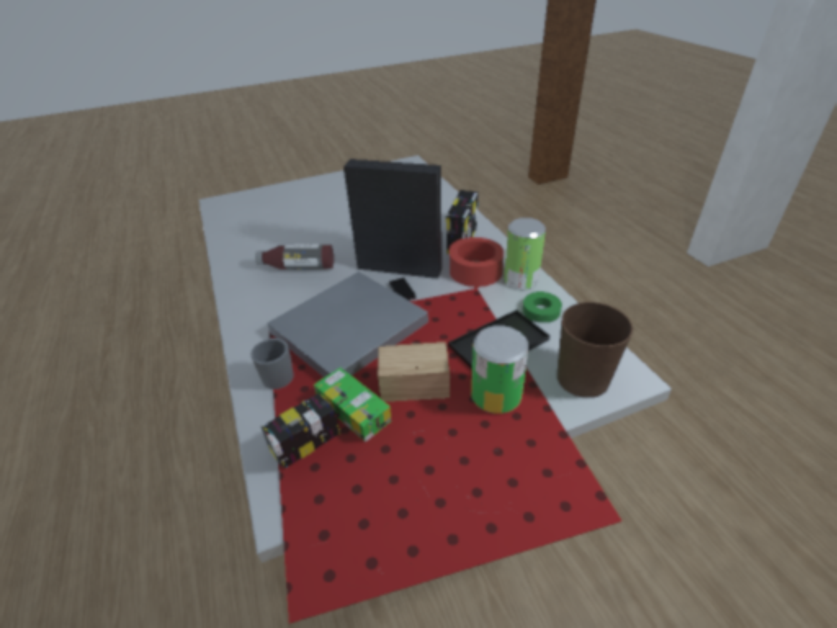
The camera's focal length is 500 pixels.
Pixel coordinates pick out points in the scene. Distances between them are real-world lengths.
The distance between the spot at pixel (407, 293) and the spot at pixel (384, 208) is 0.16 m.
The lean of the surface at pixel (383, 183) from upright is 0°.
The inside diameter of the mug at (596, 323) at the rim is 0.09 m.
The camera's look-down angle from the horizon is 40°.
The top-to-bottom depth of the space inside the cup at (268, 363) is 0.06 m.
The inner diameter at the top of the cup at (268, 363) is 0.05 m.
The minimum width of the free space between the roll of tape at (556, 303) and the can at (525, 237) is 0.03 m.
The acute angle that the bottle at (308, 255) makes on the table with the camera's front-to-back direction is 86°.
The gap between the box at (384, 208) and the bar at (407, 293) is 0.02 m.
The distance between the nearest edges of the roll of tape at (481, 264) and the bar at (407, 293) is 0.09 m.
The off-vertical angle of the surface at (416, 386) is 0°.
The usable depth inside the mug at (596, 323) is 0.11 m.
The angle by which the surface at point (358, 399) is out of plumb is 90°.
